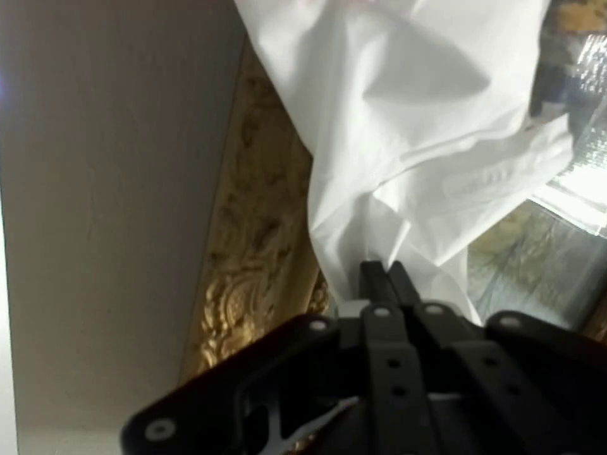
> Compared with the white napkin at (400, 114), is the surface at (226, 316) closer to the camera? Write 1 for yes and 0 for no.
0
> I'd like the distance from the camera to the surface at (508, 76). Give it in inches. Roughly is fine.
6 inches
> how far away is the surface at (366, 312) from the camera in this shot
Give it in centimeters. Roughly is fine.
13 centimeters
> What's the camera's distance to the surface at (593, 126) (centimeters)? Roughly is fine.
24 centimeters
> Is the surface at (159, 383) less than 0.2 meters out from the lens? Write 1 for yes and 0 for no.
0
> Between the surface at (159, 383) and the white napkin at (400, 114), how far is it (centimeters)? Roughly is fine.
21 centimeters
